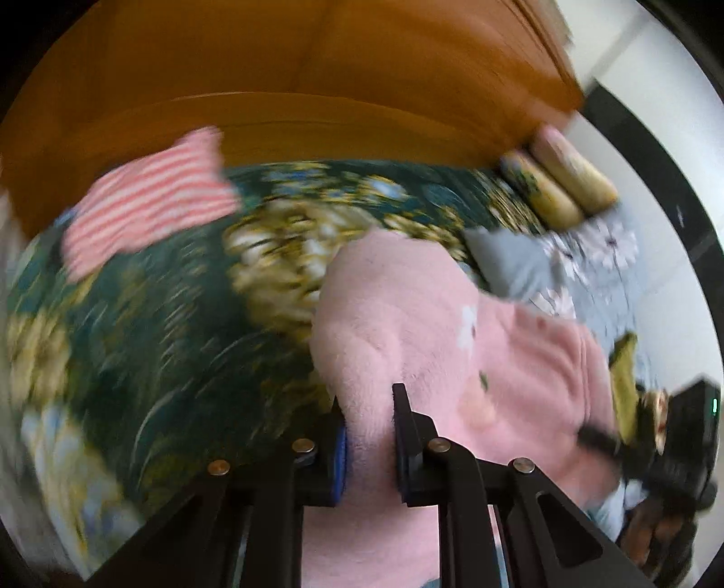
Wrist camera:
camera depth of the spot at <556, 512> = 46 mm
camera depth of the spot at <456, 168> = 632 mm
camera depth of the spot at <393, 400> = 106 mm
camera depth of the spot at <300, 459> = 72 mm
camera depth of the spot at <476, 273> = 424 mm
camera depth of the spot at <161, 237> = 221 mm
